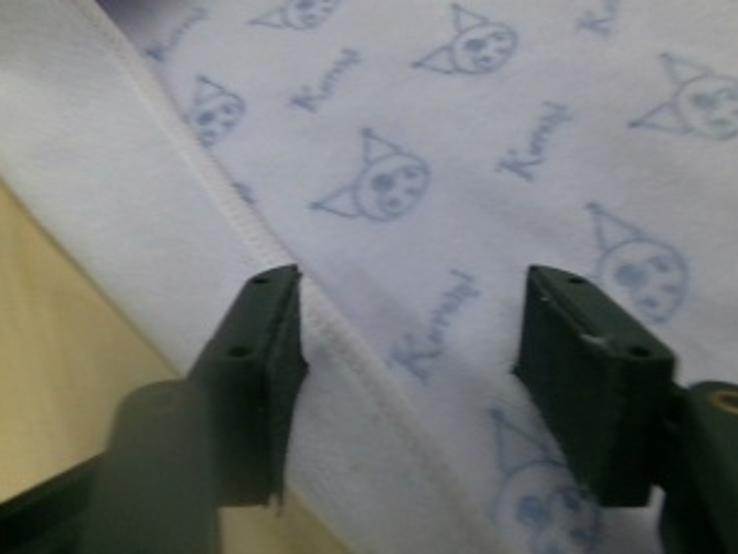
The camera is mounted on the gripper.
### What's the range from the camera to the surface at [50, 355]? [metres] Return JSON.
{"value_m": 0.136}

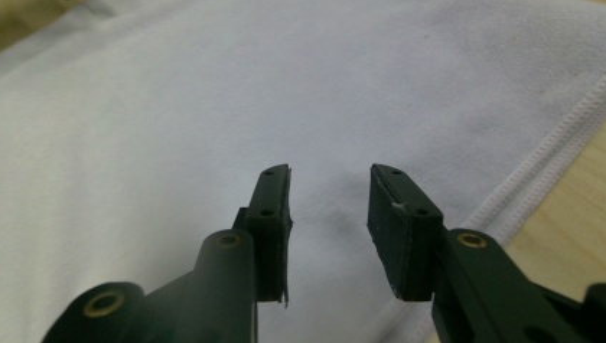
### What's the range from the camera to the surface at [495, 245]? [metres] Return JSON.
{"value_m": 0.066}

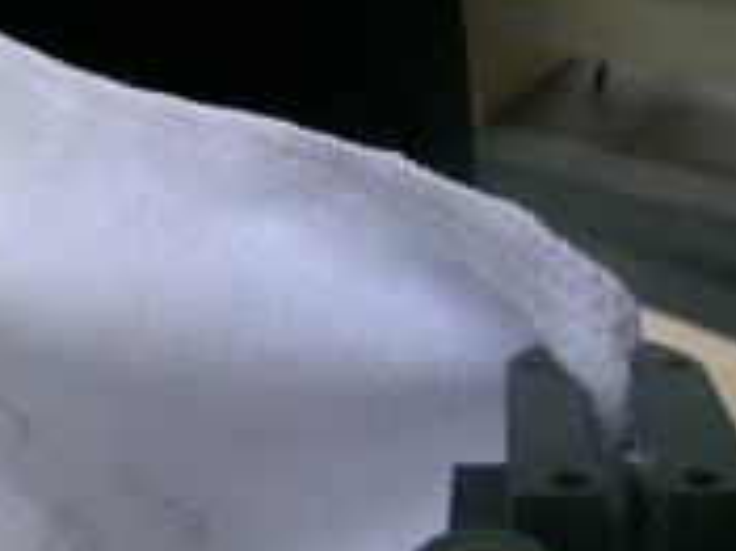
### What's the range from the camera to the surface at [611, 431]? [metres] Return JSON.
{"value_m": 0.095}

